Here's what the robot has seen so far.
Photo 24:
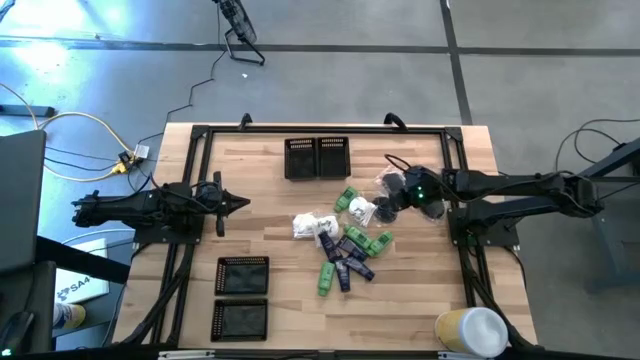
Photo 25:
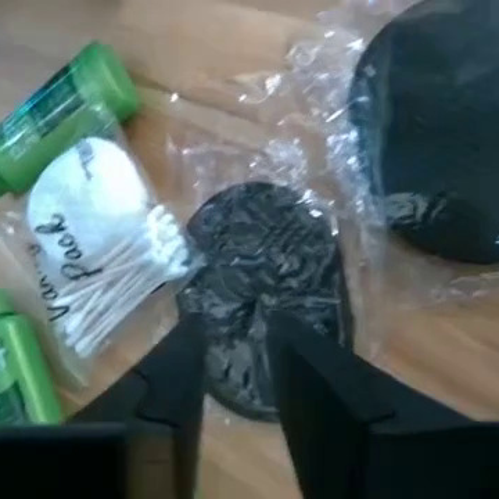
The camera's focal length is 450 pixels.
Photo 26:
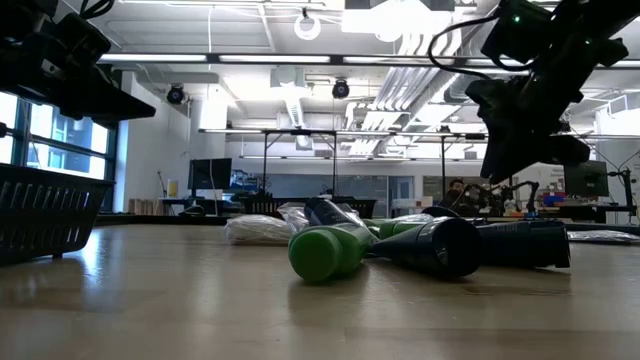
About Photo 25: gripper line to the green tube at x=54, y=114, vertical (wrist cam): 0.04 m up
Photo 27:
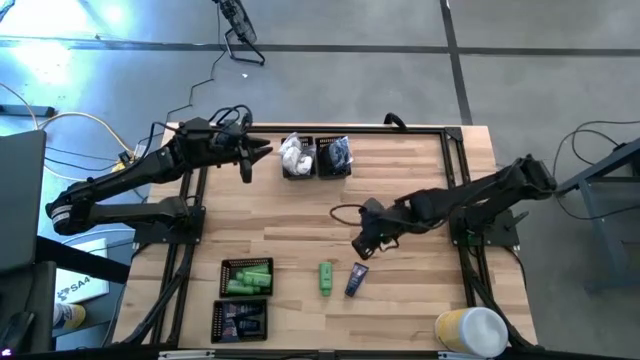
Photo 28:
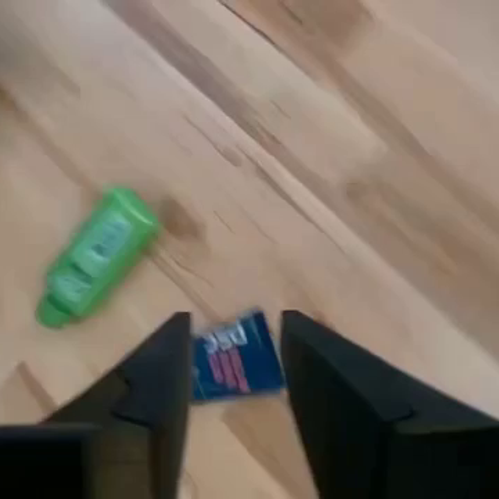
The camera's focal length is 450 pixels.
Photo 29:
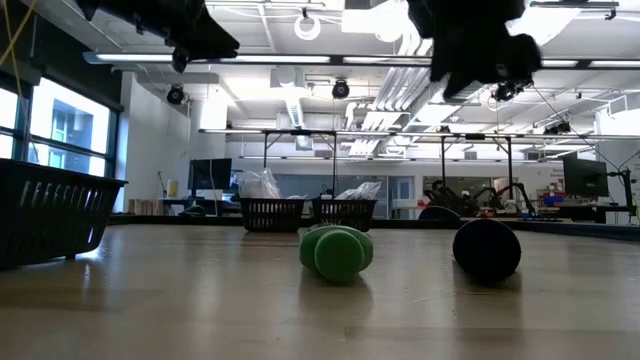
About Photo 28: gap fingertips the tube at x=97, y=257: 0.17 m
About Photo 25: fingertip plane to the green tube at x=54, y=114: 0.12 m
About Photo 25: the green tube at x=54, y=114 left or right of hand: left
